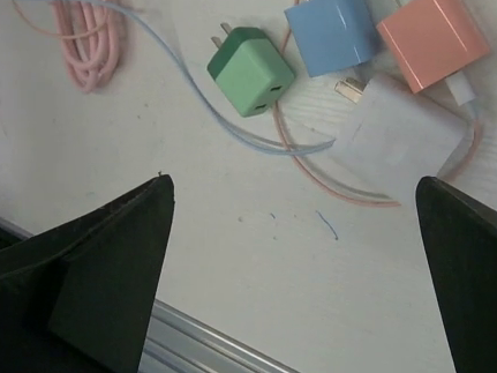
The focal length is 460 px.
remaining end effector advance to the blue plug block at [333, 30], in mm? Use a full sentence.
The fingertips would come level with the blue plug block at [333, 30] after a forward move of 118 mm.
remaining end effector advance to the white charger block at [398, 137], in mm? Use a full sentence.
The fingertips would come level with the white charger block at [398, 137] after a forward move of 71 mm.
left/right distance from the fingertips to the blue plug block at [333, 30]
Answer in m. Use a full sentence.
The side-to-side move that centers the gripper on the blue plug block at [333, 30] is 0.020 m right.
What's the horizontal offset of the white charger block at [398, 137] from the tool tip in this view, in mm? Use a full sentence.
Laterally, the white charger block at [398, 137] lies away from the gripper tips by 54 mm right.
